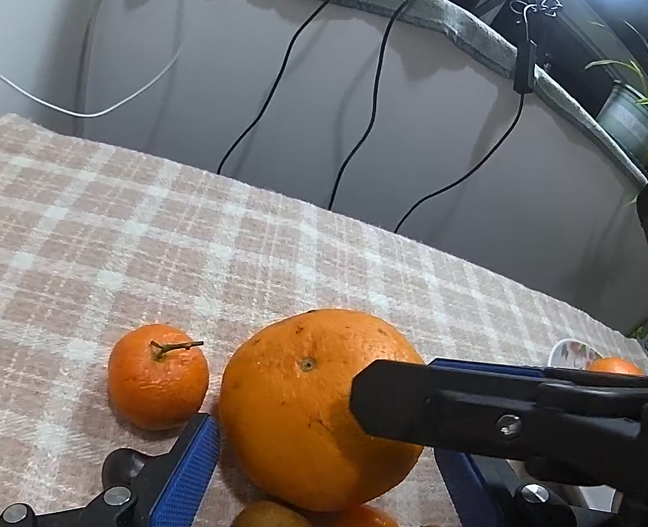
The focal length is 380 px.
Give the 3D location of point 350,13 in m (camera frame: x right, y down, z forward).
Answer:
(0.025, -0.259, 0.330)

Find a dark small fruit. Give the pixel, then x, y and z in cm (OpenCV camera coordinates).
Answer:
(121,464), at (-6.2, 5.8, 9.2)

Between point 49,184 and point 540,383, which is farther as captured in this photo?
point 49,184

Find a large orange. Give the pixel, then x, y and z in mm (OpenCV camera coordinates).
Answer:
[317,409], at (-2, 39, 98)

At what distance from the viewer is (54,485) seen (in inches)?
3.42

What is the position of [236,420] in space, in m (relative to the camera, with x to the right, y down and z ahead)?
(-0.027, 0.046, 0.106)

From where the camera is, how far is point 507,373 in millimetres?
75

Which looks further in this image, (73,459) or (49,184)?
(49,184)

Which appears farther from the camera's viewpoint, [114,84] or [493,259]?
[493,259]

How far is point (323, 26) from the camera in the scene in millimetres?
340

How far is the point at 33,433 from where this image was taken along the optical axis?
0.095 metres

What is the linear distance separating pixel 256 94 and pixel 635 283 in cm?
80.1

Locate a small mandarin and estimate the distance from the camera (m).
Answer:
(157, 377), 0.109 m

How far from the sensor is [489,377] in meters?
0.072

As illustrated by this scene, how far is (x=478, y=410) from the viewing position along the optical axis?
0.221 feet

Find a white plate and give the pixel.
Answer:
(571,355)

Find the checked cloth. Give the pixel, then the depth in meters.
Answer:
(25, 229), 0.151 meters

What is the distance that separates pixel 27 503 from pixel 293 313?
14.8 cm

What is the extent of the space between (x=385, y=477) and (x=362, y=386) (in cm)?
3.5

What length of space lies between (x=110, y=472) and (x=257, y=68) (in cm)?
38.9

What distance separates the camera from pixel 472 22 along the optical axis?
0.328 metres

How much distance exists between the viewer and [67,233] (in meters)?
0.162
